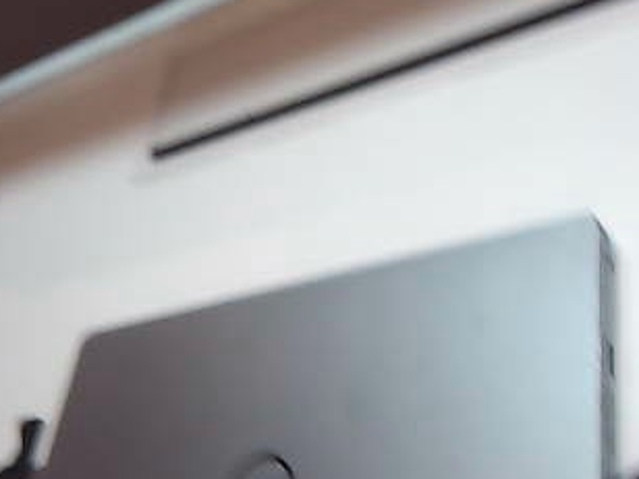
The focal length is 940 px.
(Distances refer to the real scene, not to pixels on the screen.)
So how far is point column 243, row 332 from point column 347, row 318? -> About 0.066 meters apart.
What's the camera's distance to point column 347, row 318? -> Close to 0.447 meters.
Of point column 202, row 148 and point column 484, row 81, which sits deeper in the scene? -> Point column 202, row 148 is the more distant one.
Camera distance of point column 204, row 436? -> Estimated at 0.464 meters.
